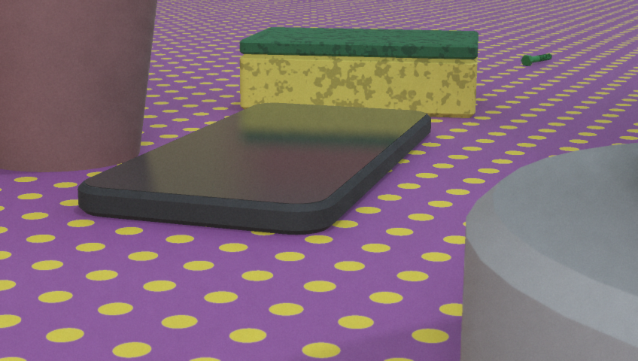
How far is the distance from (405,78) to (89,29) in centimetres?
15.4

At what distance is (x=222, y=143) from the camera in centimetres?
33.3

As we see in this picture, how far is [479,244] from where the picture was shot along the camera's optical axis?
146 millimetres

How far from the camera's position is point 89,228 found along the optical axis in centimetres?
26.5

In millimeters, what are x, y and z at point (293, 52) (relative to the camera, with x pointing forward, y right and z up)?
(430, -11, 54)

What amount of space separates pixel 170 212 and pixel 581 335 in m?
0.16

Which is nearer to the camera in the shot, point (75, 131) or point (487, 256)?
point (487, 256)

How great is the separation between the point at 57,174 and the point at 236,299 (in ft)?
0.43

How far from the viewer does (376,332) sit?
19.7 centimetres

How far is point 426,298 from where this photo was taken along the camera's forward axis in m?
0.22

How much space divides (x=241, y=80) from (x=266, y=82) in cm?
1.1

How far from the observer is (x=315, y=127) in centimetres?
36.1

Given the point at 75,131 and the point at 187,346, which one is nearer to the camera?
the point at 187,346

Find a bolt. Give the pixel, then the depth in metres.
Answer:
[531,60], 0.595 metres

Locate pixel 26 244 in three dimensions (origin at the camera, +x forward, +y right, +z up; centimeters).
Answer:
(25.1, -7.2, -1.6)

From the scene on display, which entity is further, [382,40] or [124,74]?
[382,40]

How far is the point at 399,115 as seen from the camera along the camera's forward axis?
38.5 cm

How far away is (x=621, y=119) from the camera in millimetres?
427
